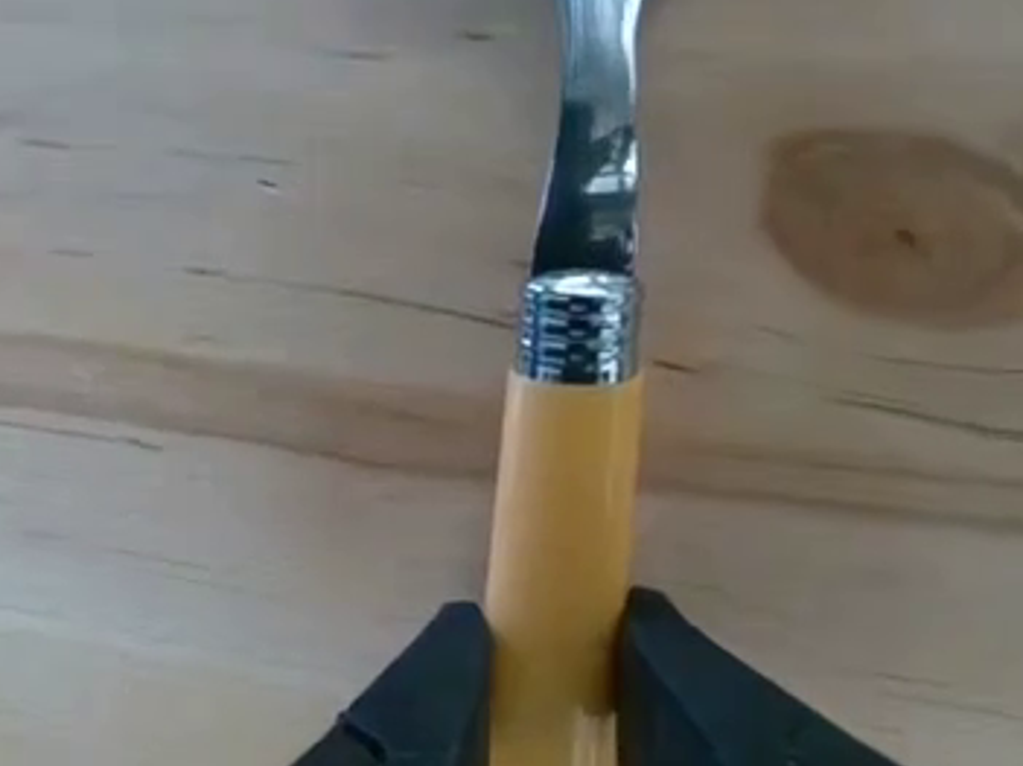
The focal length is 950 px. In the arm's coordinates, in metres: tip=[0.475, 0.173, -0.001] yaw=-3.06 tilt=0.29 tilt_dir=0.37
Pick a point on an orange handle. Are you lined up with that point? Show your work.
Orange handle: at (569, 426)
Spot straight below the gripper: (553, 638)
Error right in the image ≈ 0.001 m
Error up in the image ≈ 0.029 m
Image right, in the arm's axes = (cos(yaw), sin(yaw)) = (cos(-3.06), sin(-3.06)) = (-0.997, -0.082)
Image up, in the arm's axes = (-sin(yaw), cos(yaw)) = (0.082, -0.997)
Move = error right * image right + error up * image up = 0.001 * (-0.997, -0.082) + 0.029 * (0.082, -0.997) = (0.001, -0.029) m
Goal = tip + move = (0.475, 0.173) + (0.001, -0.029) = (0.476, 0.144) m
Distance to move = sqrt(0.001^2 + (-0.029)^2) = 0.029 m
Lined up (within 0.02 m)? 0.029 >= 0.02, so no
